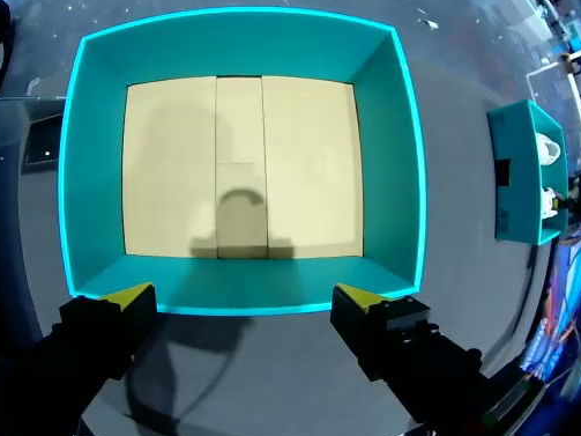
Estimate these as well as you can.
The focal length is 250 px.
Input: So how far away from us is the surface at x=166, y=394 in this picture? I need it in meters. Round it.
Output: 0.34 m
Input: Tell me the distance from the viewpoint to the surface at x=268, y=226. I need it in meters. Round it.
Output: 0.33 m
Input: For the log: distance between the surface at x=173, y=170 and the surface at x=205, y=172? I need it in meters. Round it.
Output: 0.04 m
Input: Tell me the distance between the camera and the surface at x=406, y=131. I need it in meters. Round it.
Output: 0.23 m
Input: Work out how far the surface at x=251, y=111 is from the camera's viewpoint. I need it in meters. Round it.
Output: 0.31 m
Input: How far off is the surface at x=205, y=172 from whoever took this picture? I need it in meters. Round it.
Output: 0.31 m
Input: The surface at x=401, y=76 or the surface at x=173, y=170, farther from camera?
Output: The surface at x=173, y=170
